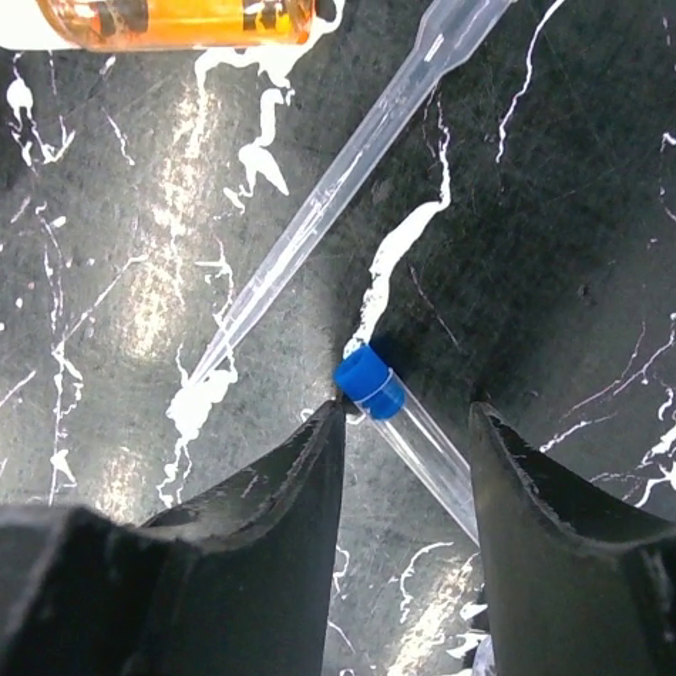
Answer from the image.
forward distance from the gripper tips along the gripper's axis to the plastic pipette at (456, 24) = 4.1 centimetres
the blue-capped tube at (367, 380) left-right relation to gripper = left
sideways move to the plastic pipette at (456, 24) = 1.0 centimetres to the right
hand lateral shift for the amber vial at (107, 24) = 5.8 centimetres to the left
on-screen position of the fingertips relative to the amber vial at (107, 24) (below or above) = below
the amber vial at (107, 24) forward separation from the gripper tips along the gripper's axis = 3.5 centimetres
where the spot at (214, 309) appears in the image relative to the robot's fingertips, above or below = above
